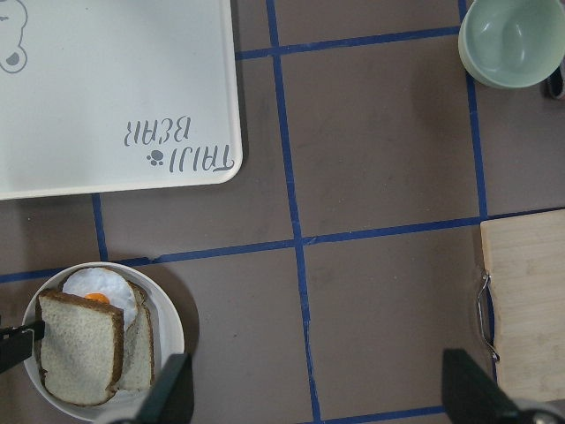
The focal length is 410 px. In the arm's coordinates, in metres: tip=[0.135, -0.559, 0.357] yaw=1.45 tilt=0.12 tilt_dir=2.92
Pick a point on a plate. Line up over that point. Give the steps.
Plate: at (168, 336)
Where the gripper would land: (291, 260)
Error right in the picture ≈ -0.158 m
Error up in the picture ≈ -0.092 m
Picture right, in the arm's axes = (cos(yaw), sin(yaw)) = (cos(1.45), sin(1.45)) = (0.121, 0.993)
Picture up, in the arm's axes = (-sin(yaw), cos(yaw)) = (-0.993, 0.121)
Move = error right * picture right + error up * picture up = -0.158 * (0.121, 0.993) + (-0.092) * (-0.993, 0.121) = (0.072, -0.168) m
Goal = tip + move = (0.135, -0.559) + (0.072, -0.168) = (0.207, -0.727) m
Distance to move = sqrt(0.072^2 + (-0.168)^2) = 0.183 m
Lined up already (within 0.02 m)? 0.183 >= 0.02, so no
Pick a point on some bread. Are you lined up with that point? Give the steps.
Bread: at (81, 351)
Where the gripper would land: (291, 260)
Error right in the picture ≈ -0.252 m
Error up in the picture ≈ -0.098 m
Picture right, in the arm's axes = (cos(yaw), sin(yaw)) = (cos(1.45), sin(1.45)) = (0.121, 0.993)
Picture up, in the arm's axes = (-sin(yaw), cos(yaw)) = (-0.993, 0.121)
Move = error right * picture right + error up * picture up = -0.252 * (0.121, 0.993) + (-0.098) * (-0.993, 0.121) = (0.067, -0.262) m
Goal = tip + move = (0.135, -0.559) + (0.067, -0.262) = (0.202, -0.821) m
Distance to move = sqrt(0.067^2 + (-0.262)^2) = 0.270 m
Lined up (within 0.02 m)? 0.270 >= 0.02, so no
